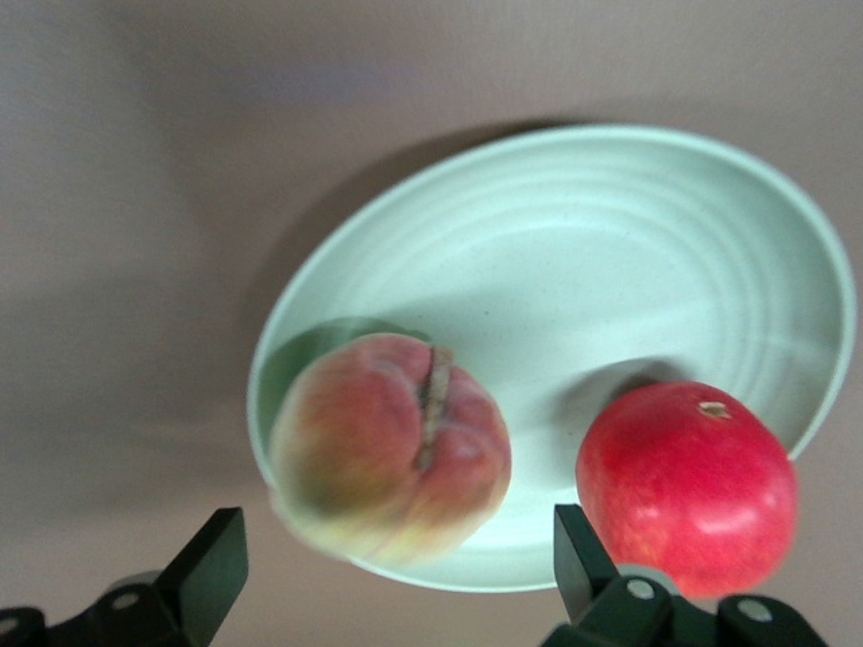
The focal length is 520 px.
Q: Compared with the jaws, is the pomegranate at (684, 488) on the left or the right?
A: Right
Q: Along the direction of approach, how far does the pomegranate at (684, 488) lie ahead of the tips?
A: About 0.3 inches
